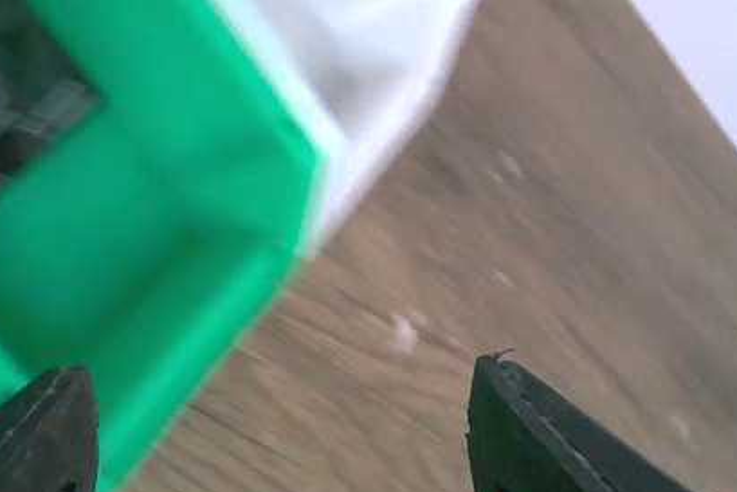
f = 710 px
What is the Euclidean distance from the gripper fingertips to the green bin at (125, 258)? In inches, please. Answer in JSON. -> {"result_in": 7.0}
